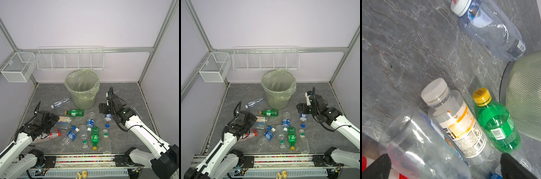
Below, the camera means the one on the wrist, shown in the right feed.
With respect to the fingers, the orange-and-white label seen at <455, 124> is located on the right.
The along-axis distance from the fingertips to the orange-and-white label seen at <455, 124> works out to 6 centimeters.
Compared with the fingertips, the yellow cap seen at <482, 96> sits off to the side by 7 centimeters to the right.
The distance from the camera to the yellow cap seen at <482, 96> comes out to 20 centimeters.
